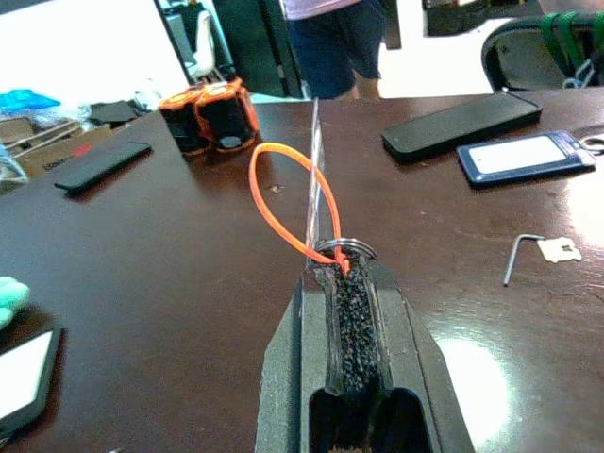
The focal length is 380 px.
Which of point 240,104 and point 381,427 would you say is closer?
point 381,427

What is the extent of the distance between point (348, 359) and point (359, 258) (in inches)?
1.27

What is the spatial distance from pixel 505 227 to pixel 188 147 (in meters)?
0.46

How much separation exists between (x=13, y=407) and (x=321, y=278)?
25.0 cm

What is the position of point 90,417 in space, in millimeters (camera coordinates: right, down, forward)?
(-122, 115, 215)

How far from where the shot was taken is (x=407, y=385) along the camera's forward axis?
64mm

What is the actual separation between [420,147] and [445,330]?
0.667ft

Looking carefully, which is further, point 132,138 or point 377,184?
point 132,138

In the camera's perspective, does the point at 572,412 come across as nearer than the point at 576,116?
Yes

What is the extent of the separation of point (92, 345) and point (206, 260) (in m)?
0.10

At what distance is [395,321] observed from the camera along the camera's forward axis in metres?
0.08

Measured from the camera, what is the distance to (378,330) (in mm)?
74

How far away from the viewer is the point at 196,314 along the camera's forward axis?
0.26 m

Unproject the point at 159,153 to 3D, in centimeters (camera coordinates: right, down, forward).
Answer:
(-24.0, -11.9, 63.8)

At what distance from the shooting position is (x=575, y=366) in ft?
0.52

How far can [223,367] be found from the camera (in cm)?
21.5

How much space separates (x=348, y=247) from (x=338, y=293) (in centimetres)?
2.2

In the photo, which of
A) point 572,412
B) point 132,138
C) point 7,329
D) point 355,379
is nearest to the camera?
point 355,379

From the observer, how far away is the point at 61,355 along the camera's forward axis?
0.27 metres

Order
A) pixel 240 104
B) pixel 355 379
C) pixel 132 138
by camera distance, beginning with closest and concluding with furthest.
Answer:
pixel 355 379 < pixel 240 104 < pixel 132 138

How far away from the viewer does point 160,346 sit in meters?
0.25

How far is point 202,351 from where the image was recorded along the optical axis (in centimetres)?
23.1

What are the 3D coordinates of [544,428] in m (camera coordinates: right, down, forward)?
(0.096, 0.081, 0.142)
